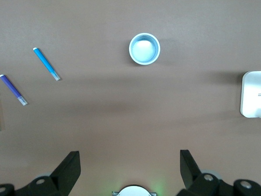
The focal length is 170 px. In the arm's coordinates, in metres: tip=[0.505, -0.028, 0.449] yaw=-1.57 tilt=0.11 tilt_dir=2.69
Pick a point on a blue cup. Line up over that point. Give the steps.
Blue cup: at (144, 49)
Going straight down, the gripper lands at: (143, 81)
Error right in the image ≈ 0.006 m
Error up in the image ≈ 0.111 m
Image right, in the arm's axes = (cos(yaw), sin(yaw)) = (cos(-1.57), sin(-1.57)) = (0.001, -1.000)
Image up, in the arm's axes = (-sin(yaw), cos(yaw)) = (1.000, 0.001)
Move = error right × image right + error up × image up = 0.006 × (0.001, -1.000) + 0.111 × (1.000, 0.001) = (0.111, -0.006) m
Goal = tip + move = (0.505, -0.028) + (0.111, -0.006) = (0.616, -0.034) m
Distance to move = √(0.111² + (-0.006)²) = 0.111 m
Already lined up (within 0.02 m)? 0.111 ≥ 0.02, so no
